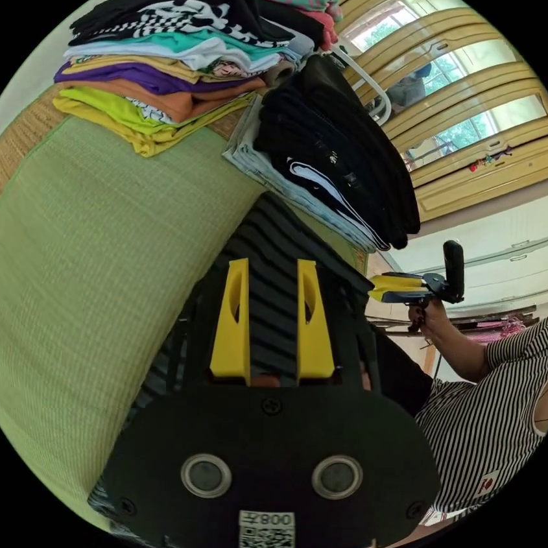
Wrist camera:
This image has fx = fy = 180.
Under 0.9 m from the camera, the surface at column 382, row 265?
No.
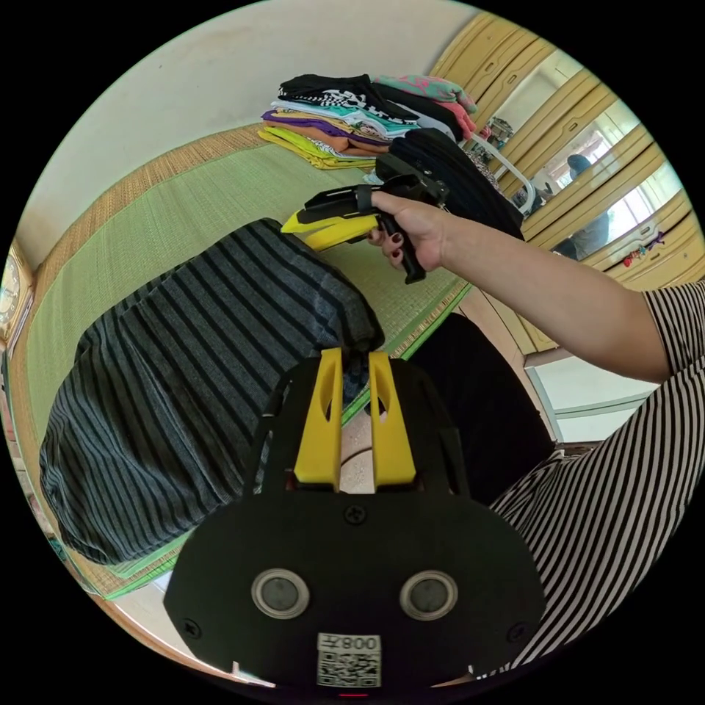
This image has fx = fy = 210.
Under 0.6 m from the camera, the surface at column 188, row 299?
Yes.
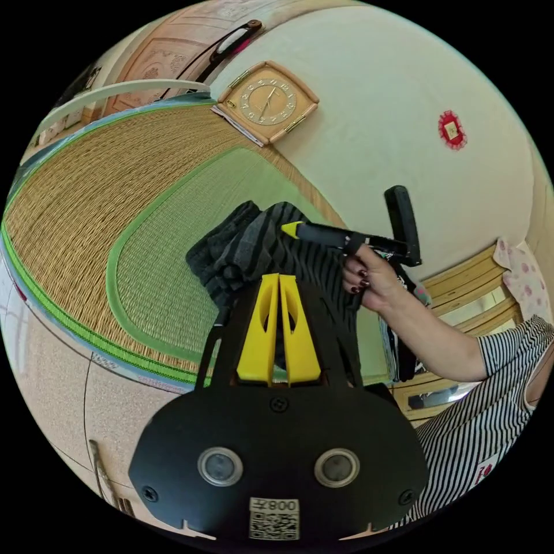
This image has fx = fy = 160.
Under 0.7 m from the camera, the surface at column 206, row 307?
Yes.
